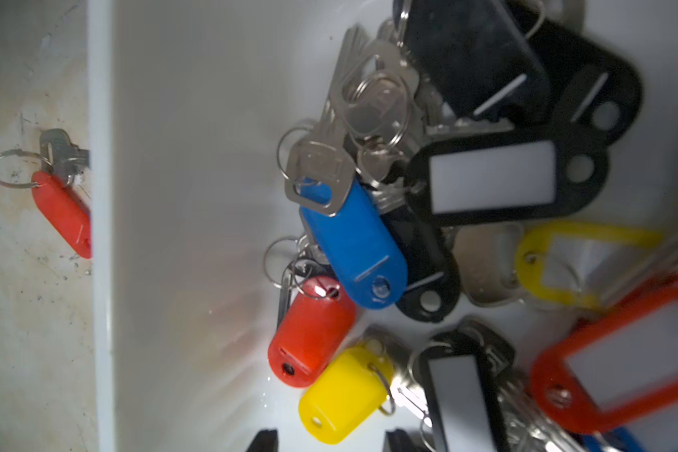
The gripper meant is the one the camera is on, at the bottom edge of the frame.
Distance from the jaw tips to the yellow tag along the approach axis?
2.5 cm.

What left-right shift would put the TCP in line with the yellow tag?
Right: 0.8 cm.

